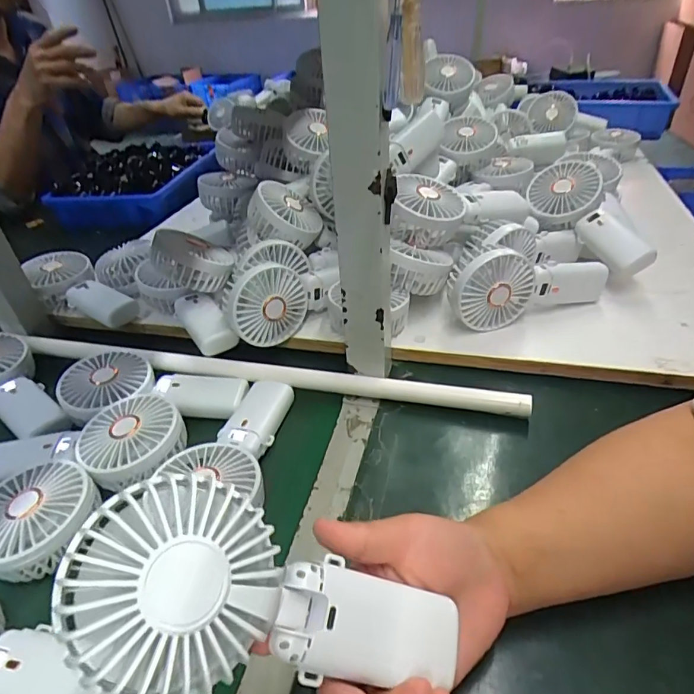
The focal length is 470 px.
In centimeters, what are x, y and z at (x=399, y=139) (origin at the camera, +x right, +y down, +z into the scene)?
(6.2, -24.7, 56.1)

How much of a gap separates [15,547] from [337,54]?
15.94 inches

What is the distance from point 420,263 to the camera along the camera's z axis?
18.75 inches

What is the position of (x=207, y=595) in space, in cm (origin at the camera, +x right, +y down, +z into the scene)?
(-5.5, 9.8, 18.5)

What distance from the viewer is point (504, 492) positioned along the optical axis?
380 mm

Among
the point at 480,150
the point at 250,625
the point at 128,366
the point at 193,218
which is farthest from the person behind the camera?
the point at 193,218

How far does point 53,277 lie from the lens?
586mm

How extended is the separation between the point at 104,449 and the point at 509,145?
716 millimetres

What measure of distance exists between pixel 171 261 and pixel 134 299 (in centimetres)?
12.5

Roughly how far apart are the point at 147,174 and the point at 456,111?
568mm

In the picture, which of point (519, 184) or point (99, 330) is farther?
point (519, 184)

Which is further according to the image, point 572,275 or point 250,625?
point 572,275

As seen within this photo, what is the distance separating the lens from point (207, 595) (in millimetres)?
185

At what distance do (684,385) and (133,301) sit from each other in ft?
1.932

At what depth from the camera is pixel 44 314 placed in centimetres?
58.8

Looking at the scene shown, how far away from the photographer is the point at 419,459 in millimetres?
407

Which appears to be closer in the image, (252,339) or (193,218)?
(252,339)

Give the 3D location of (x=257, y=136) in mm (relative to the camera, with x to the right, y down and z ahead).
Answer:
(-131, -310, 693)

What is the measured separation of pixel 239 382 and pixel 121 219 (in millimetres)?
532

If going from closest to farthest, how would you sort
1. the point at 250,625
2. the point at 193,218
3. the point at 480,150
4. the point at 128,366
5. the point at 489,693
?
the point at 250,625, the point at 489,693, the point at 128,366, the point at 480,150, the point at 193,218

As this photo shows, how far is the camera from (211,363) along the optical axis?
50.0 centimetres

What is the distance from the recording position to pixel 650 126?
103.8 cm

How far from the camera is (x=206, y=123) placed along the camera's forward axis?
1209 millimetres
